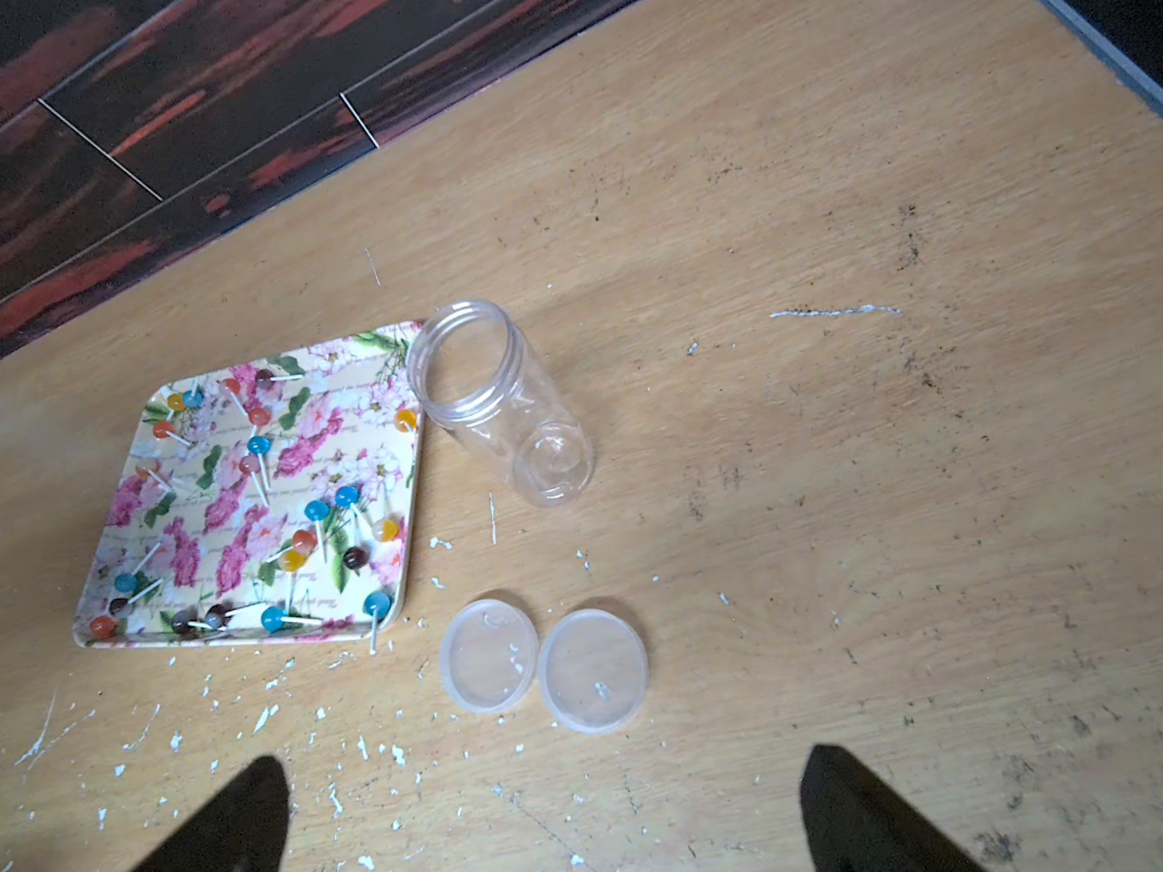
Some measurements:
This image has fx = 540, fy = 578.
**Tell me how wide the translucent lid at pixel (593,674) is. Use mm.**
Something like 56 millimetres.

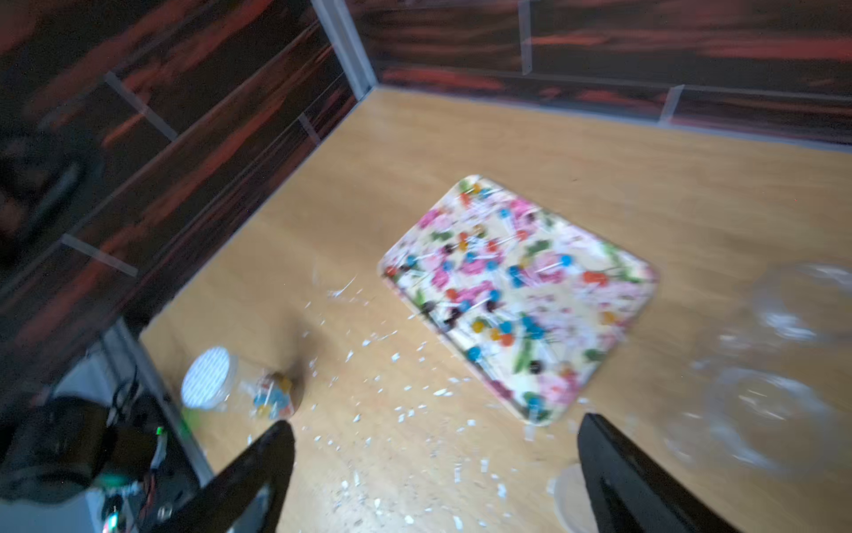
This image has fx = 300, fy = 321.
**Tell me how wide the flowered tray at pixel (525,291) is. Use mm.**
Something like 305 millimetres.

